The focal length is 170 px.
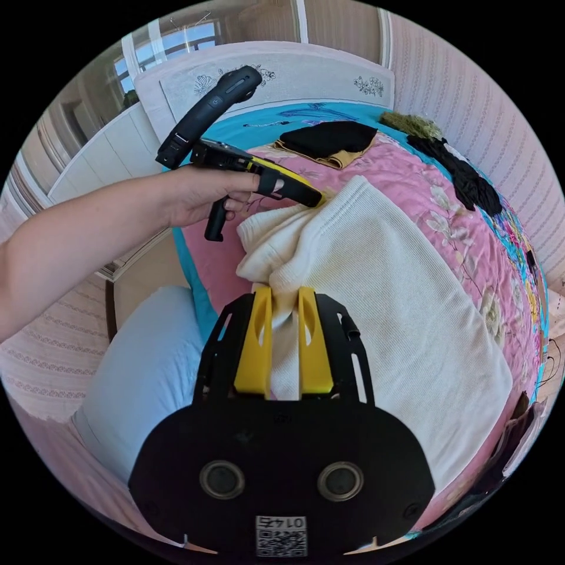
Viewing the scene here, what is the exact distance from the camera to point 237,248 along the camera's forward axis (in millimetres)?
245

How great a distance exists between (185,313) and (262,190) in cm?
21.5

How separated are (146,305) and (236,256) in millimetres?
178

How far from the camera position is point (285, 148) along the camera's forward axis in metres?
0.34

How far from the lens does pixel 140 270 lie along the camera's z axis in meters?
0.97

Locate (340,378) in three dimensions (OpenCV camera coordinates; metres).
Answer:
(0.023, 0.037, 0.061)

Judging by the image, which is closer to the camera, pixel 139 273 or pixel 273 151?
pixel 273 151

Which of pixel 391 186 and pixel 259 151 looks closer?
pixel 391 186

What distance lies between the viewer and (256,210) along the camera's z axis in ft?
0.87

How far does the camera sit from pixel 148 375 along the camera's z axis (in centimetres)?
16.4

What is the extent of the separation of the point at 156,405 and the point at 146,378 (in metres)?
0.04

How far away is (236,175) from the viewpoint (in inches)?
5.42

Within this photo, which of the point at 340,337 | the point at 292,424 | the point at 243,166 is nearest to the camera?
the point at 292,424

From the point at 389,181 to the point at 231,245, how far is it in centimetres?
37.8

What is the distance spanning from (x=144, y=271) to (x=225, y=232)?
3.877ft

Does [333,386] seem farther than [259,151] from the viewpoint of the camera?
No

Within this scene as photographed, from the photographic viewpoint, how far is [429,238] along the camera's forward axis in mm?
238

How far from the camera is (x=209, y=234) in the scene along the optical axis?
0.19 metres

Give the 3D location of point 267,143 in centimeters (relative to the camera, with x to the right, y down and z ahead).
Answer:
(-5.3, -44.8, 38.8)

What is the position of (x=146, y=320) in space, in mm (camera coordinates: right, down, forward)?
(-213, 47, 200)

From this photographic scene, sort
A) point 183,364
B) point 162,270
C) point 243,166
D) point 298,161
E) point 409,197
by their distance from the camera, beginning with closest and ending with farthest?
point 243,166
point 183,364
point 409,197
point 298,161
point 162,270

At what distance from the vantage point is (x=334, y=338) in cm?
7.8

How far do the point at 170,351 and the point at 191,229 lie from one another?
221mm
